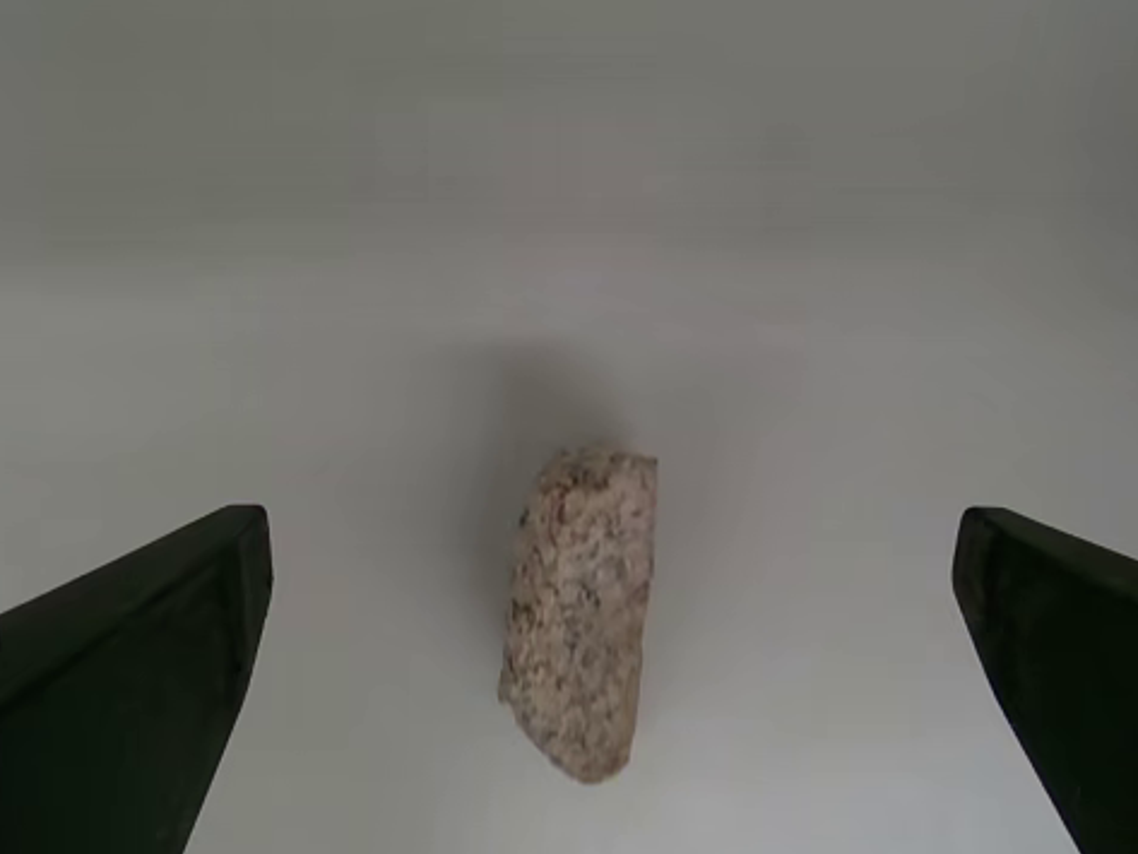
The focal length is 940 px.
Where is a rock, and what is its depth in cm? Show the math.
Location: (581, 607)
Edge pixels: (560, 768), (595, 448)
Apparent size = sqrt((595 - 560)^2 + (768 - 448)^2) = 322 px
True size: about 6.0 cm
Depth = focal length * true size / apparent size = 940 * 6.0 / 322 = 17.5 cm
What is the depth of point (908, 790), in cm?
21.0
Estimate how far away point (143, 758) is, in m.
0.078
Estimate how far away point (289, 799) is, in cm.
20.1
